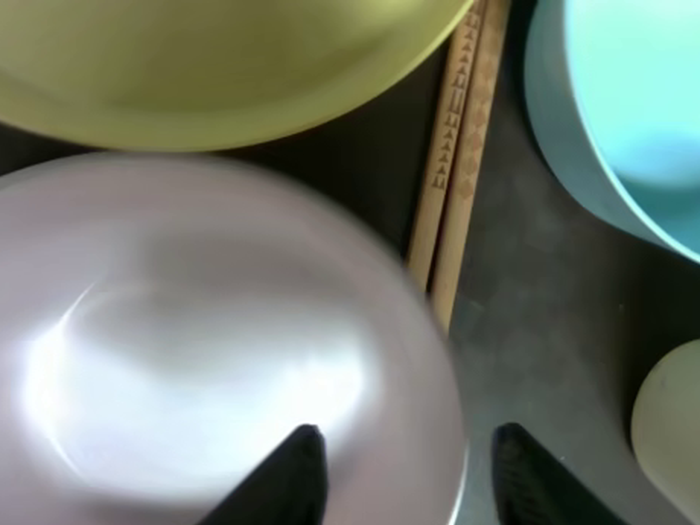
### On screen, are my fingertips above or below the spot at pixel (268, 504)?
above

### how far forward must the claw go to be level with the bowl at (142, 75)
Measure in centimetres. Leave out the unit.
7.1

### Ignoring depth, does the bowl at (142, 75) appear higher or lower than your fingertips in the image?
higher

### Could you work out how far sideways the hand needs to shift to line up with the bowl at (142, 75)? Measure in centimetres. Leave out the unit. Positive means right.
-7.0

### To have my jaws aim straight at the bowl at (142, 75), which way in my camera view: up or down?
up

